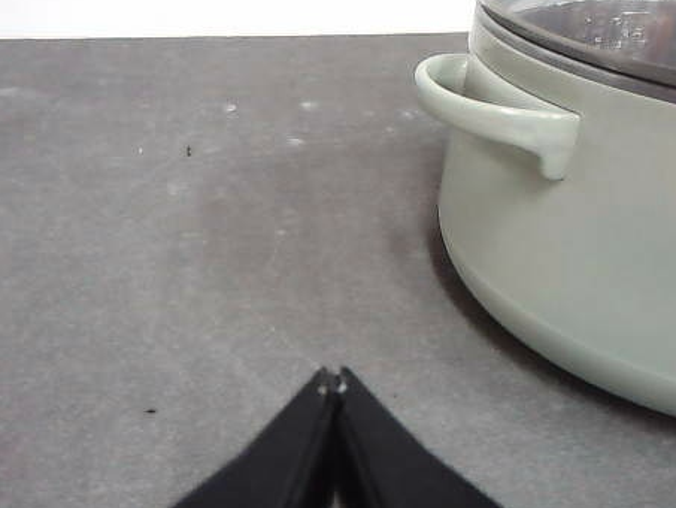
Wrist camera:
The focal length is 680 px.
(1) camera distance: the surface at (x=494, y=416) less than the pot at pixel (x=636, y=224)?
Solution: No.
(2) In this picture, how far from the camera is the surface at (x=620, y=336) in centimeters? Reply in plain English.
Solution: Roughly 24.6 centimeters.
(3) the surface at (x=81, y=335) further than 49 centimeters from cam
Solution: No.
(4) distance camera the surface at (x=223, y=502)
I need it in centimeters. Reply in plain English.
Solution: Close to 8.2 centimeters.
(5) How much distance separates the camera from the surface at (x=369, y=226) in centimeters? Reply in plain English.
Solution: Around 40.0 centimeters.
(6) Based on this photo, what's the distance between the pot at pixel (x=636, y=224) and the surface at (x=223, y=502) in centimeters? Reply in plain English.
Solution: I get 18.7 centimeters.
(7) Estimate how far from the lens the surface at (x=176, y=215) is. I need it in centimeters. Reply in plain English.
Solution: Its depth is about 40.5 centimeters.
